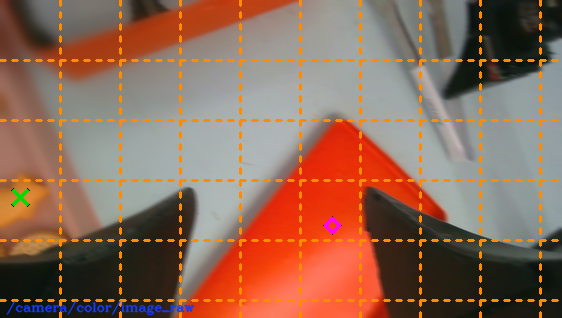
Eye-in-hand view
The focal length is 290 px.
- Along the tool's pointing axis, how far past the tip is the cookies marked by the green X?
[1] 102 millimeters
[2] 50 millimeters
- [2]
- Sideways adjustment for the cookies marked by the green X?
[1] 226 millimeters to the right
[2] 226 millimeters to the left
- [2]
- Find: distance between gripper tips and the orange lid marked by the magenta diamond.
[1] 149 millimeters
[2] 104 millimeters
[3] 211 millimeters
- [3]
